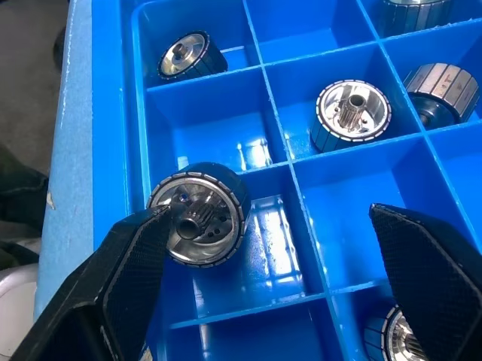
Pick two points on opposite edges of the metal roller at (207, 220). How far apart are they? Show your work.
True span ~ 3.8 cm
Edge pixels: (183, 168), (226, 259)
Apparent span = sqrt((226 - 183)**2 + (259 - 168)**2) = 101 px
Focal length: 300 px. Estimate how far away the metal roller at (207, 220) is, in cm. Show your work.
Depth = focal length * true span / apparent span = 300 * 3.8 / 101 = 11.3 cm
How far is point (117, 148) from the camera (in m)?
0.115
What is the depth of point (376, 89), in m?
0.136
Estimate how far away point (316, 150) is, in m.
0.154
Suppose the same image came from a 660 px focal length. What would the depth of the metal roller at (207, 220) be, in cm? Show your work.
Depth = focal length * true span / apparent span = 660 * 3.8 / 101 = 24.8 cm
